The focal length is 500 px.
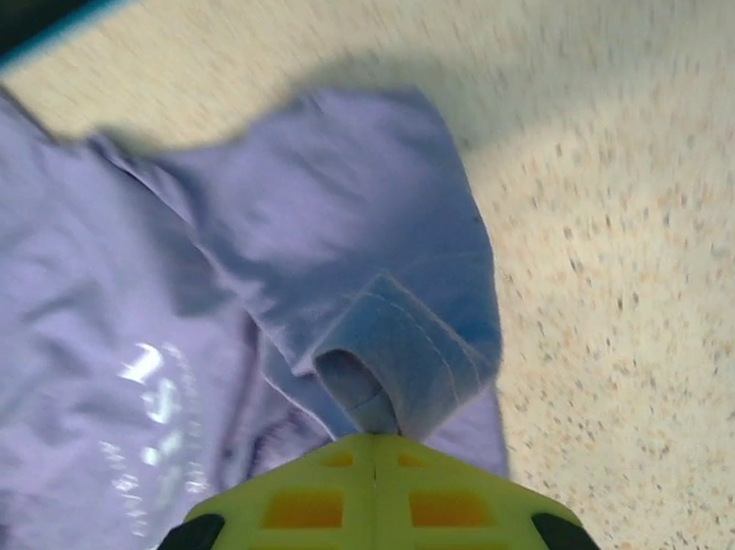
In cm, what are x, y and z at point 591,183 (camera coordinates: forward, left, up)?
(22.9, -10.4, 4.2)

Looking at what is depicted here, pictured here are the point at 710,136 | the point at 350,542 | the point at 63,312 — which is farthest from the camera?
the point at 63,312

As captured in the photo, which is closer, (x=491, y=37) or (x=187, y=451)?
(x=491, y=37)

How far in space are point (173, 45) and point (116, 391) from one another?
225 mm

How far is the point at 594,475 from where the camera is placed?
218 millimetres

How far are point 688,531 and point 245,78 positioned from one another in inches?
12.61

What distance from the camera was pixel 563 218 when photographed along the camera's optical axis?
23.2 centimetres

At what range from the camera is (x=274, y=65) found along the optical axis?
293mm

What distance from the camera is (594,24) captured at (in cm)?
23.4

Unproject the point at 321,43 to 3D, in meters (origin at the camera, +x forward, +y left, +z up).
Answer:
(0.284, 0.026, 0.132)

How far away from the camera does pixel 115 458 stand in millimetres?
308

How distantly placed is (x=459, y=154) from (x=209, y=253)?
144mm

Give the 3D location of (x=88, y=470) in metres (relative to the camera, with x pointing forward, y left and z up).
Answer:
(0.315, 0.177, -0.124)

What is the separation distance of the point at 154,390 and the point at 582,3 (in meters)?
0.314

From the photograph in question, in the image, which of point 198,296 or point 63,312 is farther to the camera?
point 63,312

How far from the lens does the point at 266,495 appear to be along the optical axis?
68 millimetres

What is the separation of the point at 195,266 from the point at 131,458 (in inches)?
5.04

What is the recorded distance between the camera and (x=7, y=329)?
35.0cm

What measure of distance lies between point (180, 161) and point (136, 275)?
7.5 cm

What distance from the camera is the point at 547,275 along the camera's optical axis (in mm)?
232

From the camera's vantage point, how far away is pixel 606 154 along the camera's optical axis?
22.8 centimetres

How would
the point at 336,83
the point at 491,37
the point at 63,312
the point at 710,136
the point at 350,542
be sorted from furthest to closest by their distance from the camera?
the point at 63,312 > the point at 336,83 > the point at 491,37 > the point at 710,136 > the point at 350,542

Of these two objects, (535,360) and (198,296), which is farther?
(198,296)
